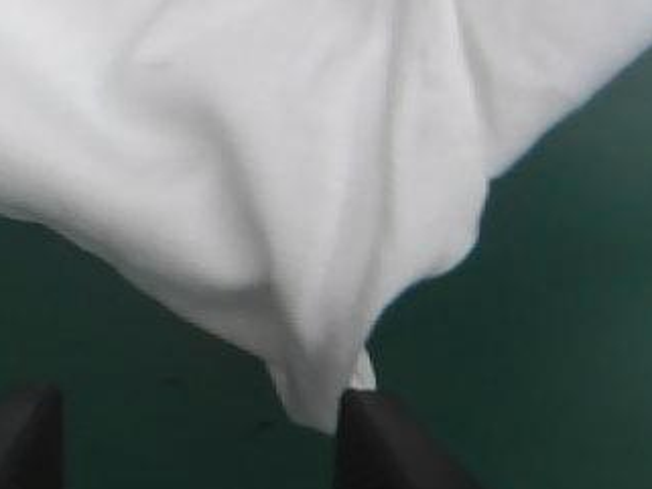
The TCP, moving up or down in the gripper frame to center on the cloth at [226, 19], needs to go 43 millimetres up.
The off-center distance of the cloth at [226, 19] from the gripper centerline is 5 millimetres to the right.
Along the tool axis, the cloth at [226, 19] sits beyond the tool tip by 59 millimetres.
